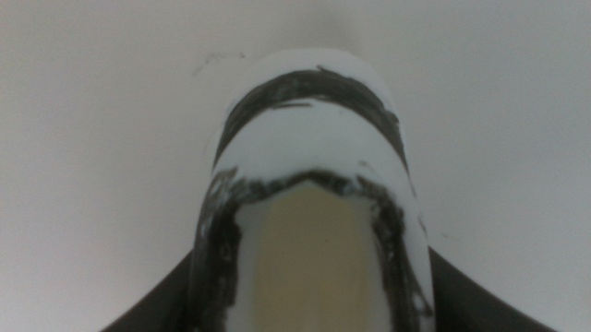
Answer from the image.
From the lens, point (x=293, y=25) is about 132 millimeters away.
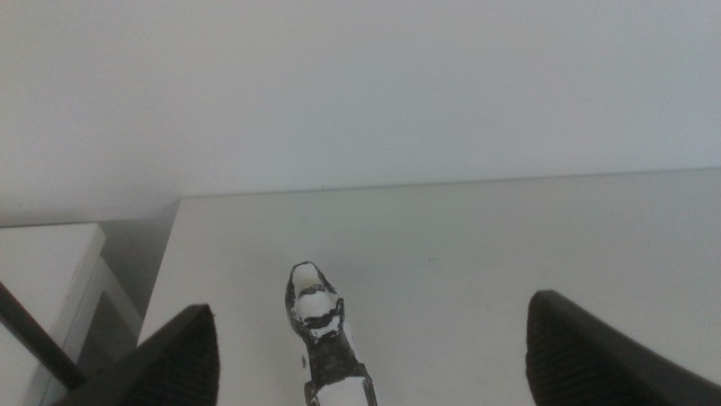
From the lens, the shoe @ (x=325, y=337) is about 419 millimeters away.
